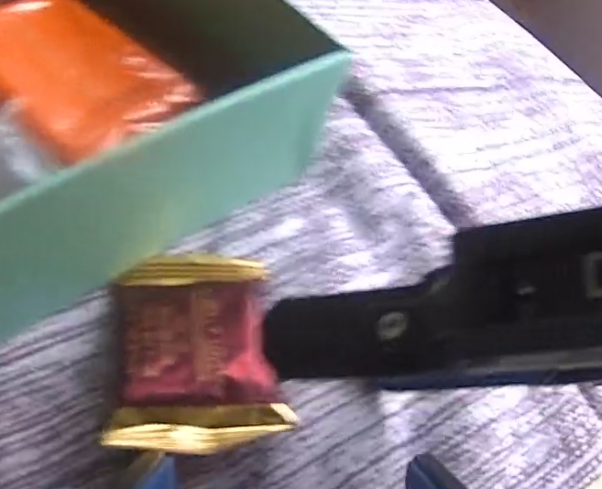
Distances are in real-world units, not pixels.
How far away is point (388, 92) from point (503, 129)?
6.2 centimetres

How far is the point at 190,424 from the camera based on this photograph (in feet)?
0.555

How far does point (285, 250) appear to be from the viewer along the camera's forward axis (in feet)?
0.743

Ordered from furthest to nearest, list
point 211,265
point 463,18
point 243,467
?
point 463,18 → point 211,265 → point 243,467

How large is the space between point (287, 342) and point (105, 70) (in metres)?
0.132

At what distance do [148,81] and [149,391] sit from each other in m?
0.106

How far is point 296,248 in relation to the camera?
0.746 feet

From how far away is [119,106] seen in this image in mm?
212

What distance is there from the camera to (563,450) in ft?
0.675

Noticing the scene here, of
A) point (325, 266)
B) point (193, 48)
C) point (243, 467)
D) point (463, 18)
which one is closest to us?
point (243, 467)

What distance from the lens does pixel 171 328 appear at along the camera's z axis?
0.615 feet

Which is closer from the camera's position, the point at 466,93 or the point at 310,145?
the point at 310,145

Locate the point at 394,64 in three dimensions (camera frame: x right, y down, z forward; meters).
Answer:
(0.043, -0.083, 0.305)

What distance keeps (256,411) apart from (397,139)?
139mm

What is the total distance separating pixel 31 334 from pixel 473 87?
238mm

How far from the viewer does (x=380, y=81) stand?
0.945 ft

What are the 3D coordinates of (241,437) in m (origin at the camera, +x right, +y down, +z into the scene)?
(-0.015, 0.049, 0.168)

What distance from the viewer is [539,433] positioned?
20.7 centimetres

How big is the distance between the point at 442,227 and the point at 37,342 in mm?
146

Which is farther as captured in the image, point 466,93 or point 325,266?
point 466,93

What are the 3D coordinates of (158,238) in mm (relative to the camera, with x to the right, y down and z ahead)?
(-43, -2, 203)

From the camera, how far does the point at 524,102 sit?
0.331 m

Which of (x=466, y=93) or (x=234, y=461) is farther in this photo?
(x=466, y=93)
